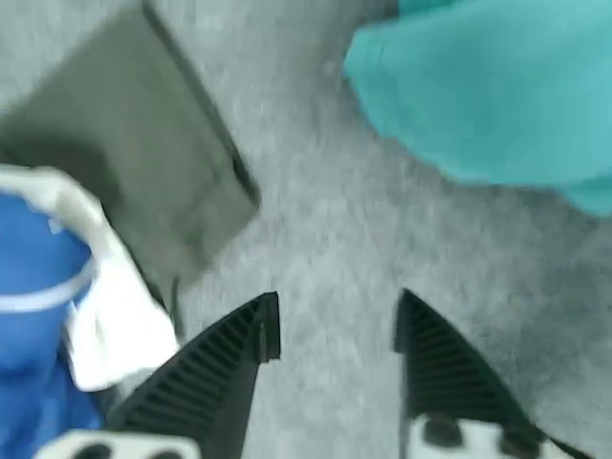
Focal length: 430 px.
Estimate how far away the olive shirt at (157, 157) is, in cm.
18.3
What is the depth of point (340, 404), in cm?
23.6
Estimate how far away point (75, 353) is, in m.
0.214
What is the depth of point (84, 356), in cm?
21.5
